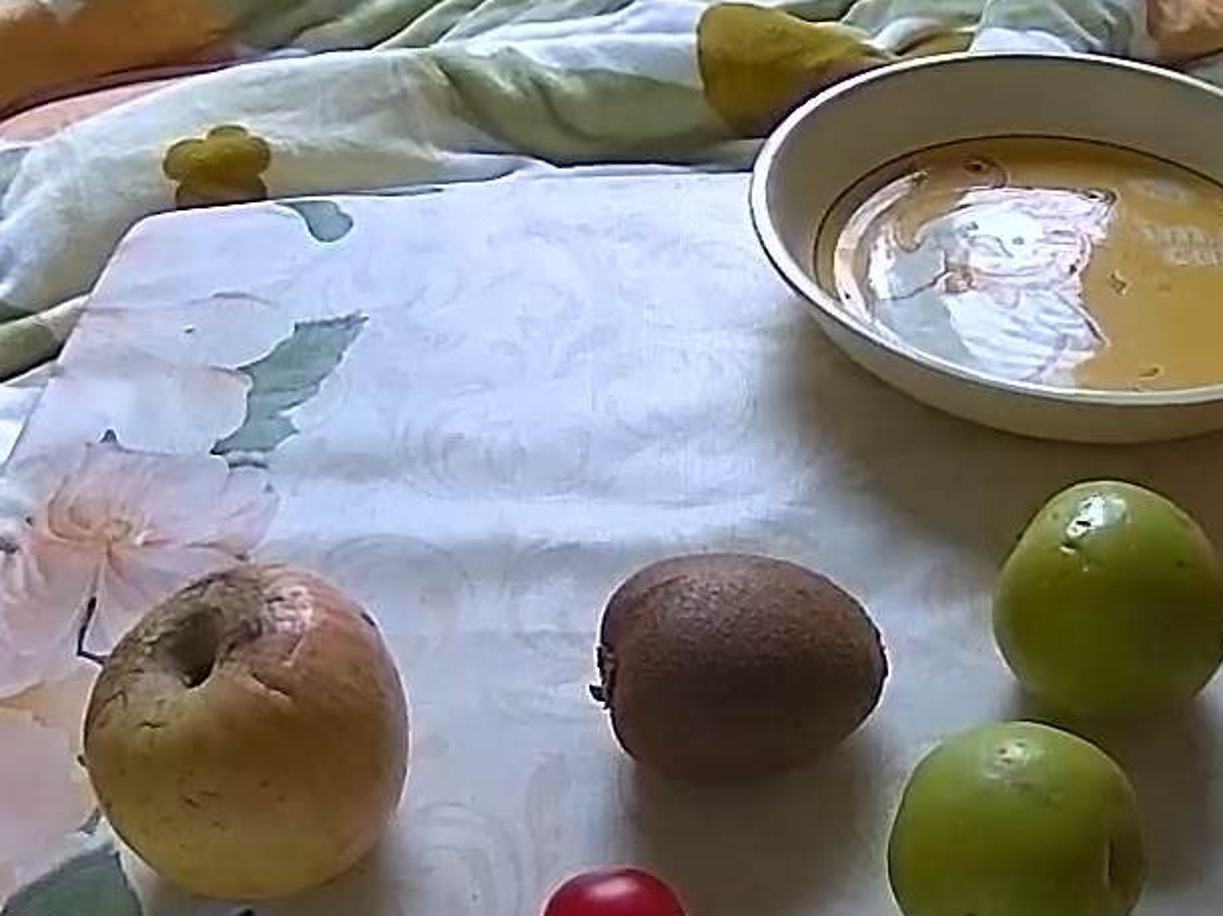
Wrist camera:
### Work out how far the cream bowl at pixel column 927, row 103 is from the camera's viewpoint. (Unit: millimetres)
about 494 millimetres

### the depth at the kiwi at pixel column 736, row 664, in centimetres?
about 31.1 centimetres

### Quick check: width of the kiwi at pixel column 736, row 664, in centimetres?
about 6.2 centimetres

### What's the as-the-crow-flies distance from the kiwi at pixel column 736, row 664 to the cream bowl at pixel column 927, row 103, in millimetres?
about 265 millimetres

